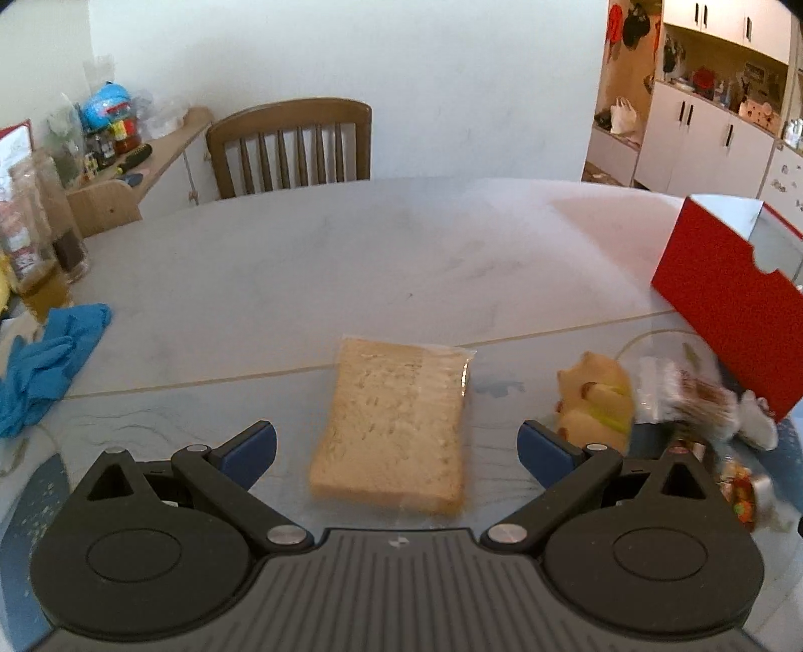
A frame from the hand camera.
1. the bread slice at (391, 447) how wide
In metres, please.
About 0.070 m.
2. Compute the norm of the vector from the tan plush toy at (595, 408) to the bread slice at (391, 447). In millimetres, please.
About 111 mm.
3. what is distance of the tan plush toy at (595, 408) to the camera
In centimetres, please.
About 18.0 cm.
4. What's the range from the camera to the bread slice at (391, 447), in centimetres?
About 18.6 cm.
